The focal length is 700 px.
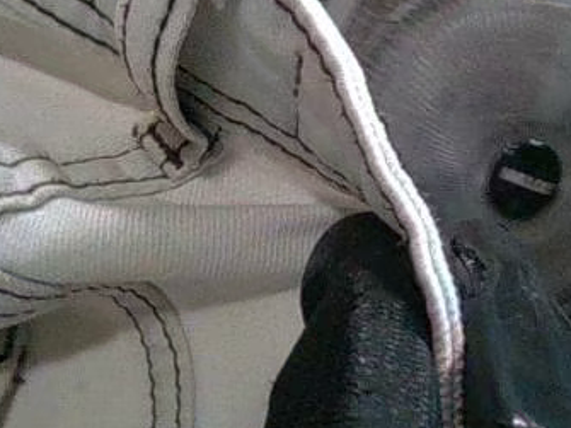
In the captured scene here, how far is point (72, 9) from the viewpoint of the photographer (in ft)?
0.33

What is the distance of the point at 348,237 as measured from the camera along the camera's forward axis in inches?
2.87

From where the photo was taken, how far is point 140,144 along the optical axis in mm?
107

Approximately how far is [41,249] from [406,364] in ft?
0.23

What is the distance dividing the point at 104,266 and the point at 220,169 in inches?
0.97

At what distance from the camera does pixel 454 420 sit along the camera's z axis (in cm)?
6.1

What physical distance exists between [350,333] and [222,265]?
0.04 m

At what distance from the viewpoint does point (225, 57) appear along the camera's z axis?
0.271 feet

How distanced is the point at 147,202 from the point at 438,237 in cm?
5.0

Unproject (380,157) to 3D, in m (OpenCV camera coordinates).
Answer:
(0.010, -0.006, 0.070)

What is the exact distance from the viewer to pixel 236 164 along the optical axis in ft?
0.32

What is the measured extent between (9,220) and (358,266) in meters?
0.07

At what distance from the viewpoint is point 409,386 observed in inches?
2.39

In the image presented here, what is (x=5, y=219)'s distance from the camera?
0.376 feet

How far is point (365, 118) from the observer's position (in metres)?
0.07

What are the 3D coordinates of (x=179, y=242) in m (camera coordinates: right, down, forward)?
(-0.015, 0.004, 0.103)

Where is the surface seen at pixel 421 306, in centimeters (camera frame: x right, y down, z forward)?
(1.3, 0.9, 6.7)
